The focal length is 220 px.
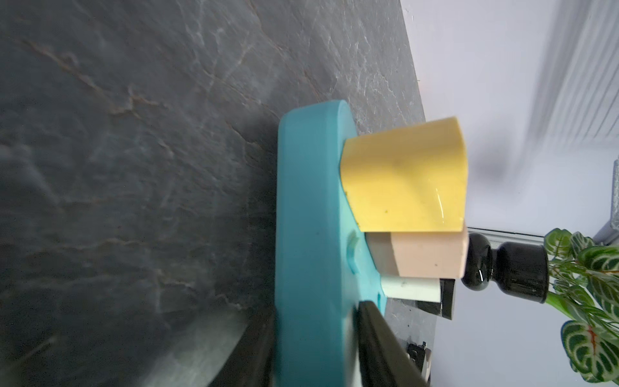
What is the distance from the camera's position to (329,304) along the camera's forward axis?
73 mm

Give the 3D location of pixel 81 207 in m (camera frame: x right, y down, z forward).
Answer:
(-0.066, 0.004, 0.062)

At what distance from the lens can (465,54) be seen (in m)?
0.319

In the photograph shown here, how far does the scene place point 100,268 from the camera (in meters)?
0.065

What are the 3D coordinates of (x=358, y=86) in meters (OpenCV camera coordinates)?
(0.040, -0.085, 0.190)

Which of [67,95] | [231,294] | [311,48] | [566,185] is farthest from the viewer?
[566,185]

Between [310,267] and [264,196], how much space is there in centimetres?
4.9

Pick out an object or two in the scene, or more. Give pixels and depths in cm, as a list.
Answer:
- pink plug (426, 255): 10.1 cm
- yellow plug (401, 177): 7.3 cm

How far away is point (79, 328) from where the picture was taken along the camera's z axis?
6.2 centimetres

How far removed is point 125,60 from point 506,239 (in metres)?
0.992

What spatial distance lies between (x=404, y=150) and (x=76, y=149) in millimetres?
98

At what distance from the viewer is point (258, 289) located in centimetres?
11.3

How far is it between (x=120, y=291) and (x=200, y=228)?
0.096ft

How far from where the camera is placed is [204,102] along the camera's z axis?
3.44 inches

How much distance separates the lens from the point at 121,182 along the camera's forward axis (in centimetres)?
6.8

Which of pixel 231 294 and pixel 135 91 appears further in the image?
pixel 231 294

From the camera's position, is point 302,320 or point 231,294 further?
point 231,294

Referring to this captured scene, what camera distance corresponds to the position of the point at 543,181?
1.636 ft
